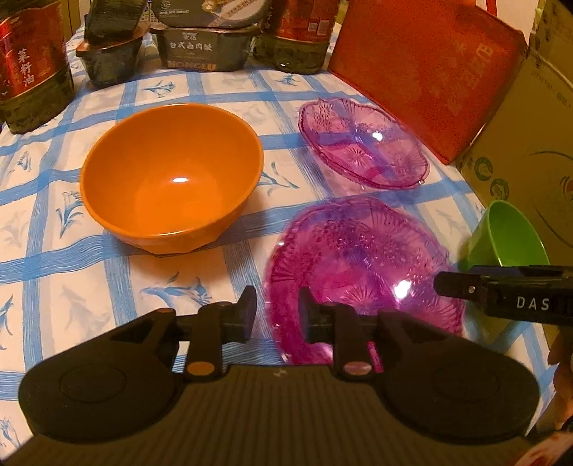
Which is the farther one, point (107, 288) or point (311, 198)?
point (311, 198)

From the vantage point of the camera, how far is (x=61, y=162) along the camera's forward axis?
0.832 ft

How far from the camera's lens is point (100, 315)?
0.18 metres

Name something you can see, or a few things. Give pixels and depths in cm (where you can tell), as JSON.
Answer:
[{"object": "green bowl", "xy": [505, 237], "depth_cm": 26.6}, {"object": "red box", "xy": [429, 65], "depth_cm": 32.5}, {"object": "cardboard carton", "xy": [530, 150]}, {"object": "orange bowl", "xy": [172, 179], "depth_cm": 24.9}]

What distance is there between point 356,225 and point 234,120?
0.479 feet

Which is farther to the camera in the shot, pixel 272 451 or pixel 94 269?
pixel 94 269

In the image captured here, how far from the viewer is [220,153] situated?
0.790 ft

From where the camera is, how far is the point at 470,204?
13.44 inches

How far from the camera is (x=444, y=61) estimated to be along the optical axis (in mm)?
301

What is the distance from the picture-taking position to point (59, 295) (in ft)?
0.58

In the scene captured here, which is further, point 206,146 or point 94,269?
point 206,146

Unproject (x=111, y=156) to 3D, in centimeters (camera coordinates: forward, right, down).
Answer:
(19.8, -14.9, -6.3)

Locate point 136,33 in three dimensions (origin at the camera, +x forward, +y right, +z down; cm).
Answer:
(31.7, -24.5, -33.2)

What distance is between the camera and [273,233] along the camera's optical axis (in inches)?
10.04

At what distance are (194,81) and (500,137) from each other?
515 mm

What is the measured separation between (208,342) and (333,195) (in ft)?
0.81

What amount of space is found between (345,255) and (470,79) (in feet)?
1.13

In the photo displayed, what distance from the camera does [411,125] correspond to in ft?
1.37
